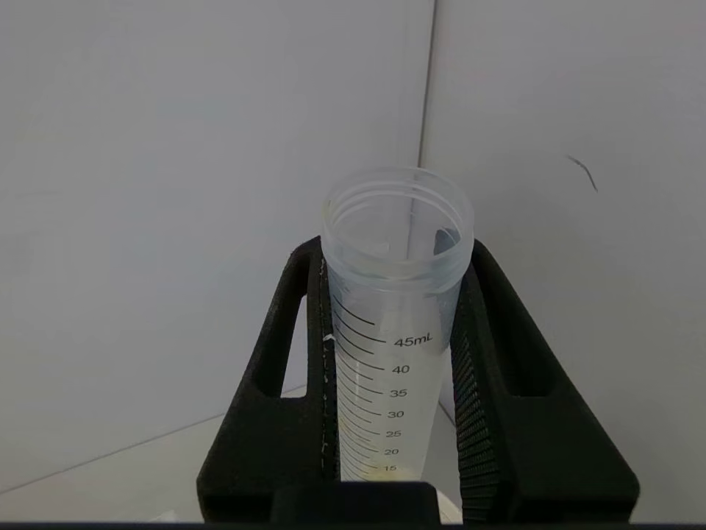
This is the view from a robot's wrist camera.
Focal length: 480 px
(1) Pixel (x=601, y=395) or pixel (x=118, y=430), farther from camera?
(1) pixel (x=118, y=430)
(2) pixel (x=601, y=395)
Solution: (1) pixel (x=118, y=430)
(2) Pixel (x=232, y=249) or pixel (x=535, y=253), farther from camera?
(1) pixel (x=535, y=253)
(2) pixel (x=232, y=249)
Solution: (2) pixel (x=232, y=249)
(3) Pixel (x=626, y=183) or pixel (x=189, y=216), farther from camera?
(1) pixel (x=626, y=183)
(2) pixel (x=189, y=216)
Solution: (2) pixel (x=189, y=216)
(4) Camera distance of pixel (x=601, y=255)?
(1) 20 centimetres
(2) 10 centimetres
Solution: (1) 20 centimetres
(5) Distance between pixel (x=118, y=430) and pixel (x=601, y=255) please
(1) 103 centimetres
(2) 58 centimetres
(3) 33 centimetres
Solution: (3) 33 centimetres
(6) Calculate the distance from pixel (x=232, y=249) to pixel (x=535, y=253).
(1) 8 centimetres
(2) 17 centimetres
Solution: (2) 17 centimetres
